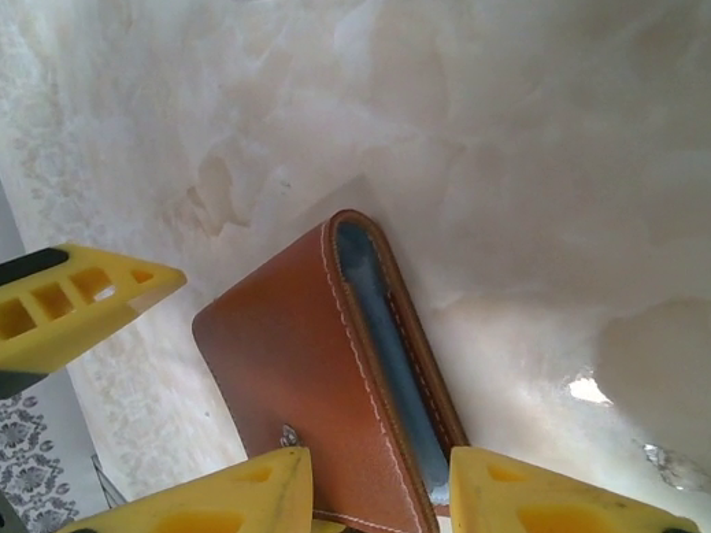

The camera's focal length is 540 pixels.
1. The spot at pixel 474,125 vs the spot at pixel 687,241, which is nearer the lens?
the spot at pixel 687,241
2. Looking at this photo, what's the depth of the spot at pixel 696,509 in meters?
approximately 0.09 m
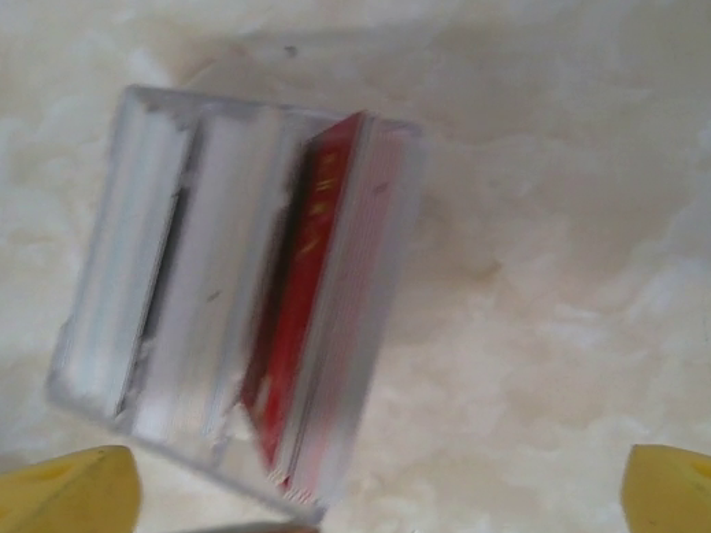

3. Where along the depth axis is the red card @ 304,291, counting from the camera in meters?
approximately 0.13 m
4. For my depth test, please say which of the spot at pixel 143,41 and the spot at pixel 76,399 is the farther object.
the spot at pixel 143,41
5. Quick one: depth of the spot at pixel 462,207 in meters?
approximately 0.19 m
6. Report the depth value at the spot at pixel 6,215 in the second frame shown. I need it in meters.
approximately 0.23 m
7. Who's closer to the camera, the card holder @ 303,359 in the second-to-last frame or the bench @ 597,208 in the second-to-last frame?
the bench
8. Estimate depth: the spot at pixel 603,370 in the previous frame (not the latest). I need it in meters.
approximately 0.09 m
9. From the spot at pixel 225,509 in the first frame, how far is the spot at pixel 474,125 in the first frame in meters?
approximately 0.07 m
